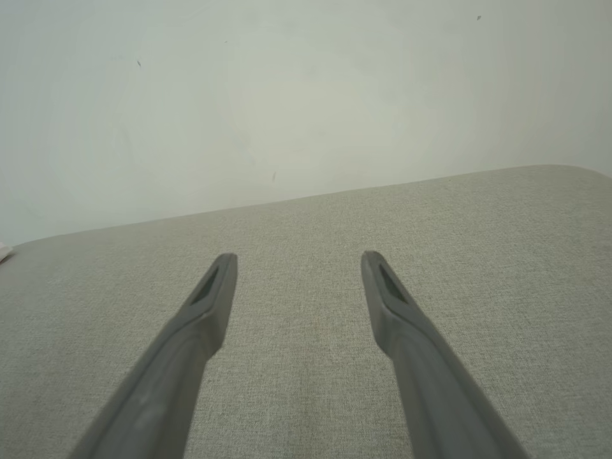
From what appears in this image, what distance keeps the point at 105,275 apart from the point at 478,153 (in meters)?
0.633

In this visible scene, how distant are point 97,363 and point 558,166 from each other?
625 millimetres

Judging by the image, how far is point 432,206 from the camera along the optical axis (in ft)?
1.207

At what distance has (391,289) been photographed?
90 millimetres

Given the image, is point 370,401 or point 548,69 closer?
point 370,401

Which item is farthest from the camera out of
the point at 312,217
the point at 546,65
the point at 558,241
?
the point at 546,65

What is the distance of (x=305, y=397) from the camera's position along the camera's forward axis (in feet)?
0.622

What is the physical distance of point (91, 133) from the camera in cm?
63.8

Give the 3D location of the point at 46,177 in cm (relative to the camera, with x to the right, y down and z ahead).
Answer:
(-57.1, -11.5, 68.9)

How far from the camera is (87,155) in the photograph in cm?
65.9

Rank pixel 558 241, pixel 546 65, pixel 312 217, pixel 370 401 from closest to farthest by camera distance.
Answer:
pixel 370 401
pixel 558 241
pixel 312 217
pixel 546 65

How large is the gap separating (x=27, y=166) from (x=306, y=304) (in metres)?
0.773

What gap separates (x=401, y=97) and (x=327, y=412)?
0.534 m

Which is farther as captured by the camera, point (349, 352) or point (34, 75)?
point (34, 75)

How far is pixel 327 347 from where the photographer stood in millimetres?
216

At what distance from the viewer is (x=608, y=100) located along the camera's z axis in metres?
0.524

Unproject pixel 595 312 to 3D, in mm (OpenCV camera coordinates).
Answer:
(198, 57, 200)

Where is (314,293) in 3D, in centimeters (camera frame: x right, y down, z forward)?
(0.8, 5.5, 26.5)

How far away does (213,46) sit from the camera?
1.811 ft

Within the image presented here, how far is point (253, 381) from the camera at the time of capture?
20.5 cm

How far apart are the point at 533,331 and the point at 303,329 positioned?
0.158 meters

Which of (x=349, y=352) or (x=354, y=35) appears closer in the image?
(x=349, y=352)

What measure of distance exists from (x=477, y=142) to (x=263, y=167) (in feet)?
1.335
